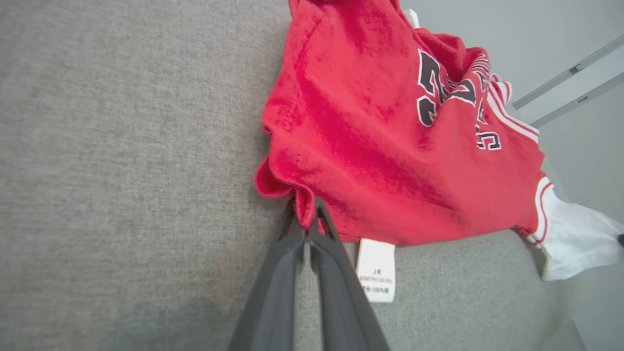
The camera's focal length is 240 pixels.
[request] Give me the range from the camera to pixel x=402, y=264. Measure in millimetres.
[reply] Approx. 145 millimetres
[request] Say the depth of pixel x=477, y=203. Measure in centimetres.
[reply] Approx. 17.1 centimetres
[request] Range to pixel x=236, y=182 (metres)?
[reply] Approx. 0.108 metres
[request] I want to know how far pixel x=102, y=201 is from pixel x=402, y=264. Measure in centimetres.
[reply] Approx. 15.0 centimetres
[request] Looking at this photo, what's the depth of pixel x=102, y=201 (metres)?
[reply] Approx. 0.082 metres
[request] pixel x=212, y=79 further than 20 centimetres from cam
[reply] No
